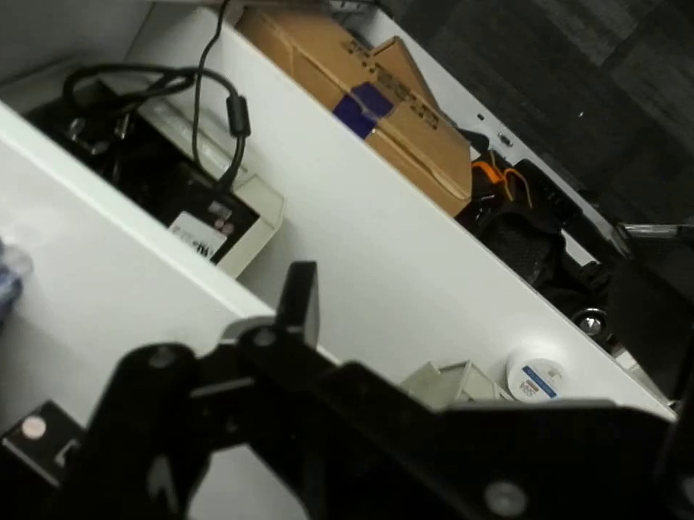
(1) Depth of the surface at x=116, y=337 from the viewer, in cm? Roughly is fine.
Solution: 26cm
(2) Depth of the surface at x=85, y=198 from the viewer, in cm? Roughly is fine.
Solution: 24cm
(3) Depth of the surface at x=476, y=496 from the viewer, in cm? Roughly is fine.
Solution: 7cm
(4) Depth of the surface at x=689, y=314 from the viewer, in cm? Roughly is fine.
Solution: 12cm
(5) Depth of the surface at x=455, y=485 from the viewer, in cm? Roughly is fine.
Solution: 7cm
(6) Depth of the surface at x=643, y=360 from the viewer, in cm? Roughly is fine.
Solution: 14cm
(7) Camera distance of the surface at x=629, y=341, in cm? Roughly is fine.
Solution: 15cm
